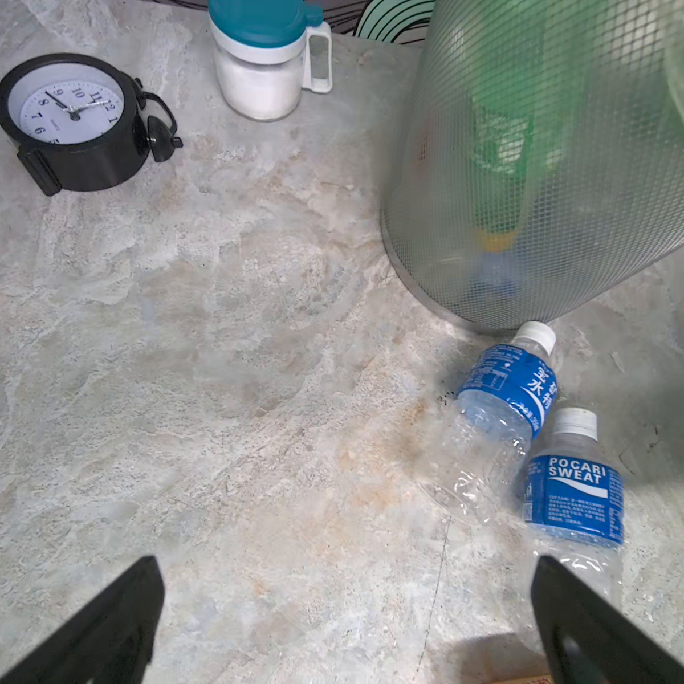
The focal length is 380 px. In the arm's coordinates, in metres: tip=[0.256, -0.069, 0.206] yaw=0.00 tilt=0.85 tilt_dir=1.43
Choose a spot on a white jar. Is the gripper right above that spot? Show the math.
White jar: at (261, 72)
Going straight down, the gripper lands at: (299, 532)
Gap right in the image ~ -0.051 m
Gap up in the image ~ 0.362 m
Image right, in the arm's axes = (cos(yaw), sin(yaw)) = (cos(0.00), sin(0.00)) = (1.000, 0.000)
Image up, in the arm's axes = (-sin(yaw), cos(yaw)) = (0.000, 1.000)
Move = gap right * image right + gap up * image up = -0.051 * (1.000, 0.000) + 0.362 * (0.000, 1.000) = (-0.051, 0.362) m
New position = tip + move = (0.256, -0.069) + (-0.051, 0.362) = (0.205, 0.293) m
Distance to move = sqrt((-0.051)**2 + 0.362**2) = 0.366 m
Lined up (within 0.02 m)? 0.366 >= 0.02, so no
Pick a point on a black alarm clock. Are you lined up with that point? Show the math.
Black alarm clock: at (68, 105)
Going straight down, the gripper lands at: (299, 532)
Gap right in the image ~ -0.211 m
Gap up in the image ~ 0.317 m
Image right, in the arm's axes = (cos(yaw), sin(yaw)) = (cos(0.00), sin(0.00)) = (1.000, 0.000)
Image up, in the arm's axes = (-sin(yaw), cos(yaw)) = (0.000, 1.000)
Move = gap right * image right + gap up * image up = -0.211 * (1.000, 0.000) + 0.317 * (0.000, 1.000) = (-0.211, 0.317) m
New position = tip + move = (0.256, -0.069) + (-0.211, 0.317) = (0.045, 0.248) m
Distance to move = sqrt((-0.211)**2 + 0.317**2) = 0.381 m
Lined up (within 0.02 m)? 0.381 >= 0.02, so no
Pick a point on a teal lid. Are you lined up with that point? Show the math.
Teal lid: at (258, 22)
Going straight down, the gripper lands at: (299, 532)
Gap right in the image ~ -0.054 m
Gap up in the image ~ 0.374 m
Image right, in the arm's axes = (cos(yaw), sin(yaw)) = (cos(0.00), sin(0.00)) = (1.000, 0.000)
Image up, in the arm's axes = (-sin(yaw), cos(yaw)) = (0.000, 1.000)
Move = gap right * image right + gap up * image up = -0.054 * (1.000, 0.000) + 0.374 * (0.000, 1.000) = (-0.054, 0.374) m
New position = tip + move = (0.256, -0.069) + (-0.054, 0.374) = (0.202, 0.305) m
Distance to move = sqrt((-0.054)**2 + 0.374**2) = 0.378 m
Lined up (within 0.02 m)? 0.378 >= 0.02, so no
